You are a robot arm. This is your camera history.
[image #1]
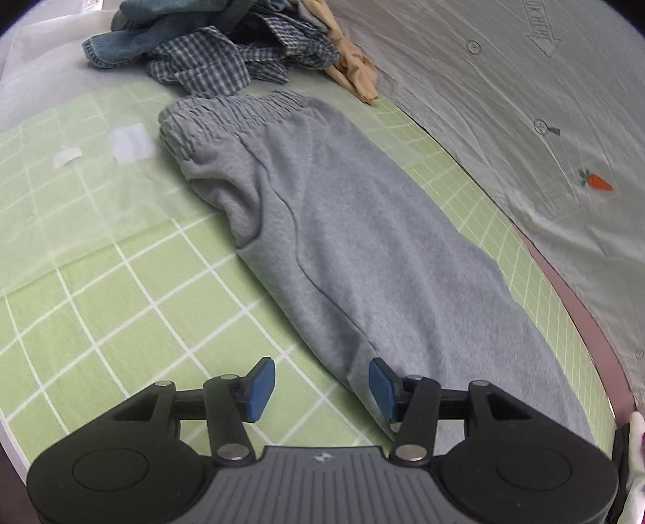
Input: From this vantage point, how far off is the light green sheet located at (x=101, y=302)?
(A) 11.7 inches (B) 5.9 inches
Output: B
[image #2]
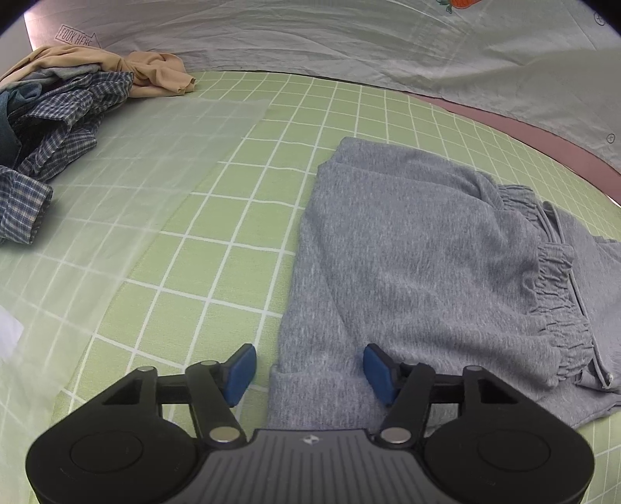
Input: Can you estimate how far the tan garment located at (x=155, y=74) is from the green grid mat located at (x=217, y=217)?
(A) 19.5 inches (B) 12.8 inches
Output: B
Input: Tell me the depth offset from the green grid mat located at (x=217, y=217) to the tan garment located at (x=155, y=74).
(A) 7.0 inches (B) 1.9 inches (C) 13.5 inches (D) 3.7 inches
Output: D
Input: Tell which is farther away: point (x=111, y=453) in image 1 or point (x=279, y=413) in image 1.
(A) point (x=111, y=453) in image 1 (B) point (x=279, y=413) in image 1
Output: B
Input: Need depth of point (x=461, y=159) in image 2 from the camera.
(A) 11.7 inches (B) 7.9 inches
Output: A
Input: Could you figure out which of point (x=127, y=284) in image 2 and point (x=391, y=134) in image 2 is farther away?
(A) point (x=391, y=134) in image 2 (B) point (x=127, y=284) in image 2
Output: A
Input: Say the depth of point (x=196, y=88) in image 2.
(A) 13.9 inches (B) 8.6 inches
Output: A
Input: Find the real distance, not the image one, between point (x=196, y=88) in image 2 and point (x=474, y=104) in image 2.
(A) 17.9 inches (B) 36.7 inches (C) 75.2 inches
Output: A
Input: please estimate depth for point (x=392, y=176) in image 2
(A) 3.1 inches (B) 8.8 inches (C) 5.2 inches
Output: B
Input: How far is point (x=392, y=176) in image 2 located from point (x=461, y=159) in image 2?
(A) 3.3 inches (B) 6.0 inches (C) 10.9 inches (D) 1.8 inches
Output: B
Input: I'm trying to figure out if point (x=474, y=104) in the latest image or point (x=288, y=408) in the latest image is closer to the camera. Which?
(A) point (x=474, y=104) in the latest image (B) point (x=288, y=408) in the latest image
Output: B
